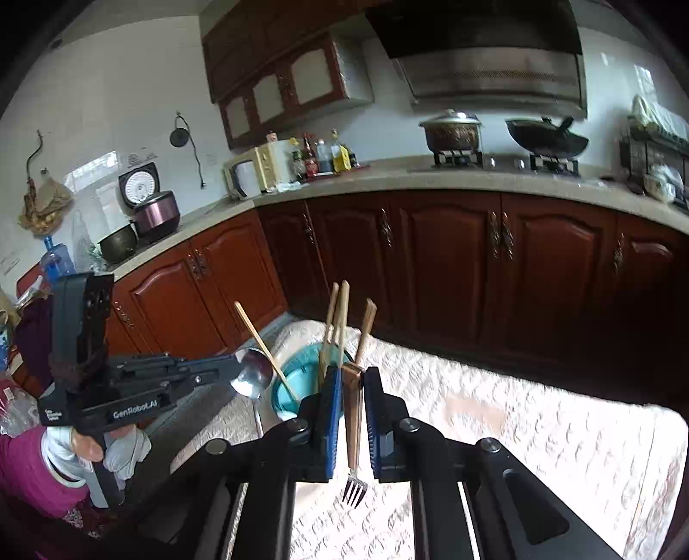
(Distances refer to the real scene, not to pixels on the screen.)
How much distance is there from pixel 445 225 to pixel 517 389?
2.117 ft

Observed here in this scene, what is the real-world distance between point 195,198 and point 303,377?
5.615 ft

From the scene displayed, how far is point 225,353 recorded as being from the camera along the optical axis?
135.2cm

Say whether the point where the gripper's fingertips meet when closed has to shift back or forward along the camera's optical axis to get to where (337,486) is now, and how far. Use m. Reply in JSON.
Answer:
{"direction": "forward", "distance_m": 0.182}

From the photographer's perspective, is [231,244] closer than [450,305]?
No

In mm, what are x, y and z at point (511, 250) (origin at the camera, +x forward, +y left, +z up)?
(724, -523, 173)

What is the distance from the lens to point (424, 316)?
109.8 centimetres

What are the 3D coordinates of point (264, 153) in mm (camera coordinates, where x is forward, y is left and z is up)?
(1333, 503, 895)

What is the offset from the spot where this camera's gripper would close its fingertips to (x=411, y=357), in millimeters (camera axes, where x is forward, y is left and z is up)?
(301, -104, -54)

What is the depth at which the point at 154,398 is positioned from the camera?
126mm

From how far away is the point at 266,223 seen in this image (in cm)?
135.1

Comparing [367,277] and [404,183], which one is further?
[367,277]

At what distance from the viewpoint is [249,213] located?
4.299 ft

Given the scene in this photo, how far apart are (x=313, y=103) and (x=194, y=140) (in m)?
0.945

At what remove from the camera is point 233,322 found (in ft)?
4.502

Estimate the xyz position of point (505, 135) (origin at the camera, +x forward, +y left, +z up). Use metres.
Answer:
(0.905, -0.746, 0.799)

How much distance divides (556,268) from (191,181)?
80.52 inches

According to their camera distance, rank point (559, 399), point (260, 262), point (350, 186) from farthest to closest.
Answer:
point (260, 262)
point (350, 186)
point (559, 399)

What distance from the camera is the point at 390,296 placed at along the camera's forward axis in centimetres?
114.7

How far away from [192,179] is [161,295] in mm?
951

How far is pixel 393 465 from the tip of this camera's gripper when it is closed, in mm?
63

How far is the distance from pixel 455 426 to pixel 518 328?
27.52 inches

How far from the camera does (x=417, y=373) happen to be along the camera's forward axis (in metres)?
0.410

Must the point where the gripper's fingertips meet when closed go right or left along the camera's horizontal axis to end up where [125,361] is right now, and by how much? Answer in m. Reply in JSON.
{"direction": "left", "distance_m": 0.193}

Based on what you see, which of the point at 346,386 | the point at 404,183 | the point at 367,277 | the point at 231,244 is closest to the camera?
the point at 346,386

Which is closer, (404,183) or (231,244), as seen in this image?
(404,183)

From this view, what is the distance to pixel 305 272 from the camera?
139.0 cm
